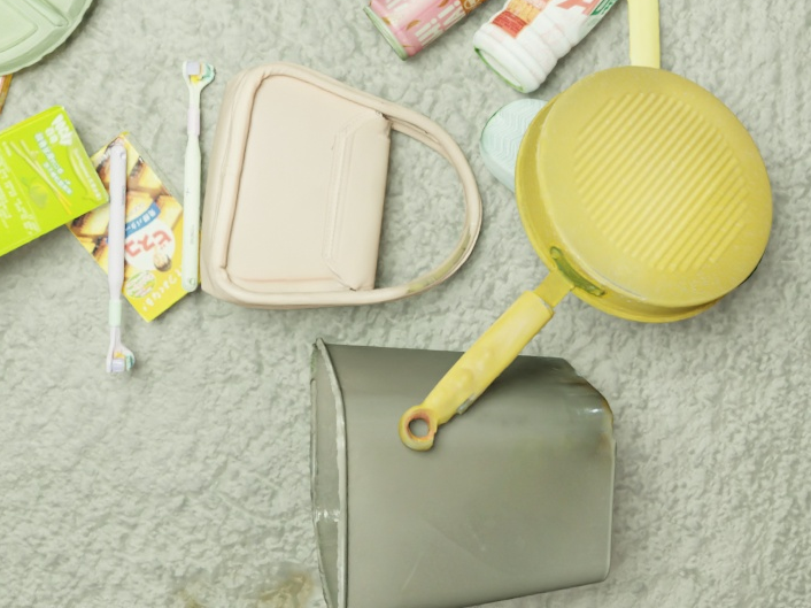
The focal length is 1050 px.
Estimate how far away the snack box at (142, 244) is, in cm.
88.7
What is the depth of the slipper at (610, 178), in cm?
86.8
